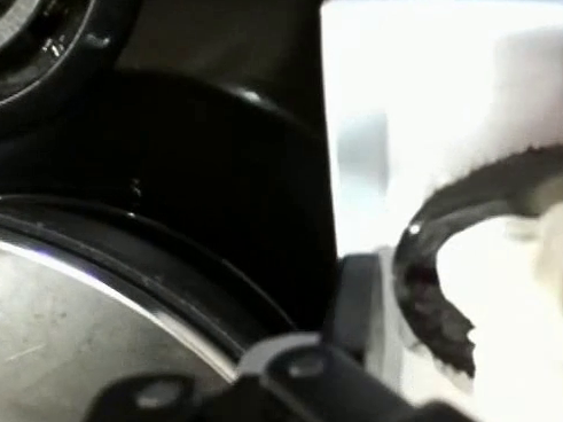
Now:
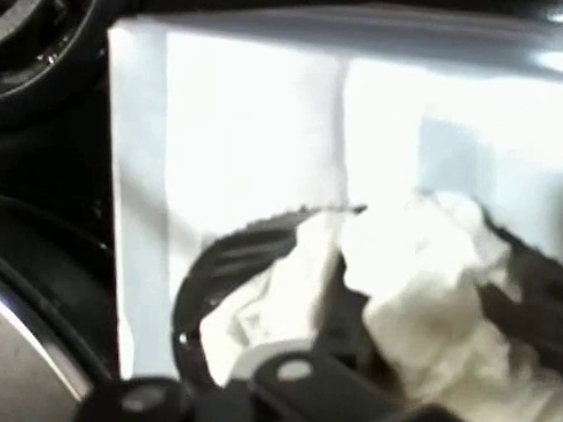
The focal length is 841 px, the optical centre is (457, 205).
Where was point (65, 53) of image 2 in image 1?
[75, 43]
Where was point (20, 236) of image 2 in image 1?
[89, 227]
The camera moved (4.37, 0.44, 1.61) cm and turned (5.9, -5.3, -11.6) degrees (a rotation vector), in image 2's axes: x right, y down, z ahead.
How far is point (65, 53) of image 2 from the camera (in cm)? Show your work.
Same point in image 1: (75, 43)
Lens distortion: small
Corrected for the turn = (75, 43) rotated by (-5.9, 5.3, 11.6) degrees = (200, 73)
Parallax in x = 200 − 65 = 135 px
Pixels from centre = 200 − 457 = -257 px
Depth = (focal length × move right − pixels from centre × move ahead) ÷ parallax = (841 × 4.37 − (-257) × 1.61) ÷ 135 = (3675.17 − (-413.77)) ÷ 135 = 4088.94 ÷ 135 = 30.3 cm
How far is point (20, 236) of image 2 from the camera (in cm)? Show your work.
Same point in image 1: (89, 227)
Lens distortion: small
Corrected for the turn = (89, 227) rotated by (-5.9, 5.3, 11.6) degrees = (171, 247)
Parallax in x = 171 − 20 = 151 px
Pixels from centre = 171 − 457 = -286 px
Depth = (focal length × move right − pixels from centre × move ahead) ÷ parallax = (841 × 4.37 − (-286) × 1.61) ÷ 151 = (3675.17 − (-460.46)) ÷ 151 = 4135.63 ÷ 151 = 27.4 cm
